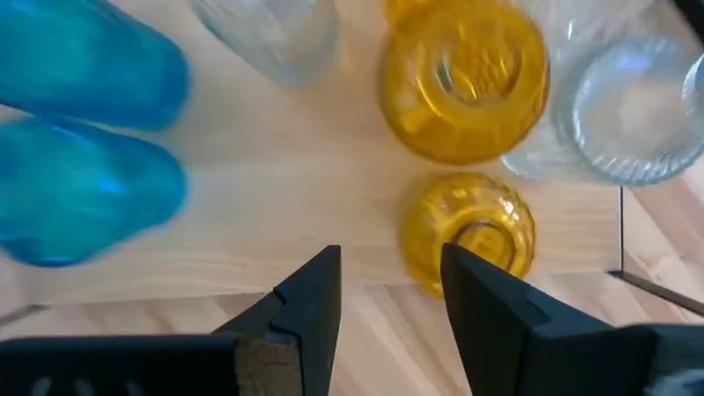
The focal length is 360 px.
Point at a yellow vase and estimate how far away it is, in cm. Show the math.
Position in the image: (465, 76)
Edges: (380, 81), (548, 81)
Apparent size = 548 - 380 = 168 px
True size ≈ 6.4 cm
Depth = focal length * true size / apparent size = 360 * 6.4 / 168 = 13.7 cm
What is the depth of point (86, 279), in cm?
24.4
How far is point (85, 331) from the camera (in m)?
0.296
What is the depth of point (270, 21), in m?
0.145
